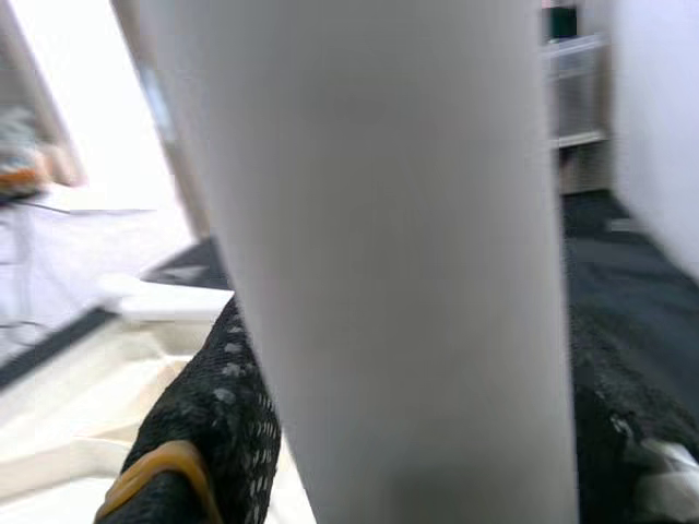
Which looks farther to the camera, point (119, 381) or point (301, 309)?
point (119, 381)

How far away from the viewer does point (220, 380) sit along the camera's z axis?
6.4cm

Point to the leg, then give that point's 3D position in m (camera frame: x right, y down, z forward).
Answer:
(371,263), at (0.002, 0.001, 0.053)

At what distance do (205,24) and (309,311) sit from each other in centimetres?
3.5

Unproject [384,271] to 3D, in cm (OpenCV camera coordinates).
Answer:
(0.4, 0.1, 5.3)

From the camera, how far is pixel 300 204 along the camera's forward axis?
52 millimetres

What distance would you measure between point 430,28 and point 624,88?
0.610 metres

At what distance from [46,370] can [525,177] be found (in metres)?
0.567

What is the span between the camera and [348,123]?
4.8cm

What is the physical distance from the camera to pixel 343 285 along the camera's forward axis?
0.054 m

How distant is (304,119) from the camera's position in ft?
0.160

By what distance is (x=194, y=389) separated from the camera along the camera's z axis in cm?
6.3

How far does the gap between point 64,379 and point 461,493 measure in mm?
530

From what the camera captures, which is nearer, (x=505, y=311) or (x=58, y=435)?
(x=505, y=311)

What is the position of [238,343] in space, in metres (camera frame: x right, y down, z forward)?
(-0.018, 0.013, 0.070)

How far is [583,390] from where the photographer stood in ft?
0.207

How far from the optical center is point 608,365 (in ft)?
0.211
